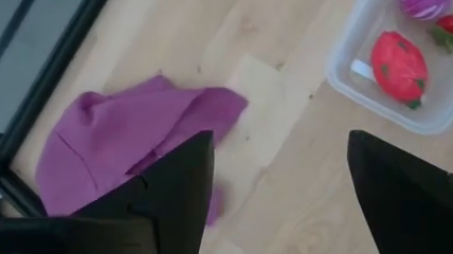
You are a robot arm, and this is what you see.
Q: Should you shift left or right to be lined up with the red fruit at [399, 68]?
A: right
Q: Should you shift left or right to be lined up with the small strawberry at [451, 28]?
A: right
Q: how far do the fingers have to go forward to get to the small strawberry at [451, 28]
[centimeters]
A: approx. 22.8 centimeters
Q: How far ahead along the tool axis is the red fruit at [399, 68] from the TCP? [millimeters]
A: approx. 204 millimeters
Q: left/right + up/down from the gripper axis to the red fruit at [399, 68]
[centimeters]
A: right: 12.3 centimeters / down: 3.3 centimeters
